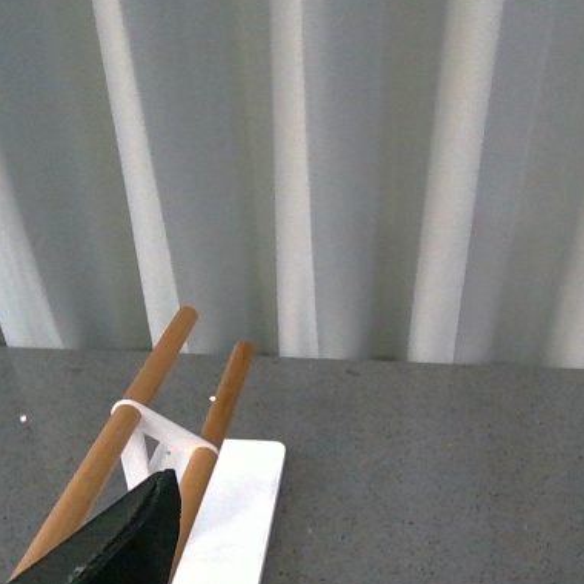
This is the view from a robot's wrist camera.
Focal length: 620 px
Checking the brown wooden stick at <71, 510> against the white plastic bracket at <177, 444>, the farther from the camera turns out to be the white plastic bracket.
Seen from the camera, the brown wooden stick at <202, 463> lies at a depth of 34.7 cm.
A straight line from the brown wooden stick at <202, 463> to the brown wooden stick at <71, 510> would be 8.5 cm long.
